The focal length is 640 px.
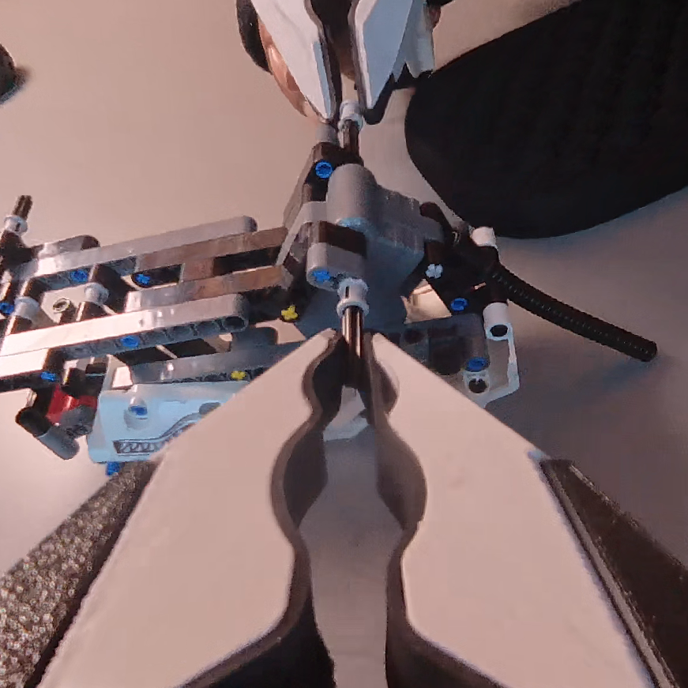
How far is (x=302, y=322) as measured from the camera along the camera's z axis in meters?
0.188

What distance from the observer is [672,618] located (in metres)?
0.069

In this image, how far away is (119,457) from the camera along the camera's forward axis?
20.4 centimetres

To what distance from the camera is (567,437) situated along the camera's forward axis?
0.675 feet

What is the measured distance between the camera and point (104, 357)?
0.205 m

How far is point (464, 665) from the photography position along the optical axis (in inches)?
2.53
